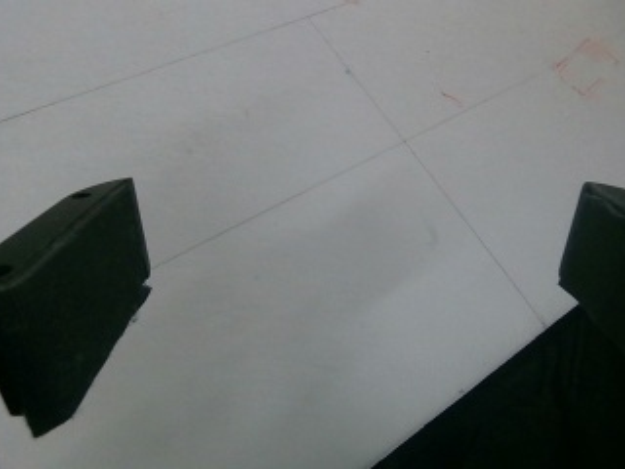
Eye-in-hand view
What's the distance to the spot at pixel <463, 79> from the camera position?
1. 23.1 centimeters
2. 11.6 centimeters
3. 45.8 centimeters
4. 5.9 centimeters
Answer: 1.
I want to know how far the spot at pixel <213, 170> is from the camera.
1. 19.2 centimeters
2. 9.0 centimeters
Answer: 1.
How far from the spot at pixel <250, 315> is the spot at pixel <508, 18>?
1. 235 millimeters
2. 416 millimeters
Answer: 1.
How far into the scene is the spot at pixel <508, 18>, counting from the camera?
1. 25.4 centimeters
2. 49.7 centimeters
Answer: 1.
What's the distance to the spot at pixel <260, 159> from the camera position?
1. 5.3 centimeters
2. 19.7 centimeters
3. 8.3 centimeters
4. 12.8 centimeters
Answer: 2.
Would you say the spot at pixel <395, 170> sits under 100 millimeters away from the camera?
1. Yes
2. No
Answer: 2.
